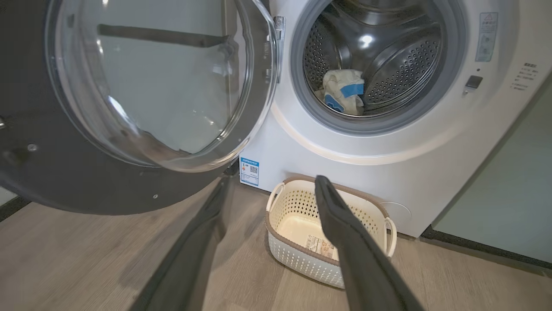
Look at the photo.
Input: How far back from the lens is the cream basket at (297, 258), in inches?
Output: Approximately 18.7 in.
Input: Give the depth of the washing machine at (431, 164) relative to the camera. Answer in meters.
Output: 0.471 m or so.
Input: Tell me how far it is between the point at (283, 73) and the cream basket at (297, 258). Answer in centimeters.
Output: Estimated: 42.4 cm.
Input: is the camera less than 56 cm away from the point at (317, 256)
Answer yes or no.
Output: Yes
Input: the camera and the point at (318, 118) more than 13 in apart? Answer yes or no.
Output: Yes
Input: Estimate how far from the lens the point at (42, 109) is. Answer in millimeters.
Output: Its depth is about 178 mm.
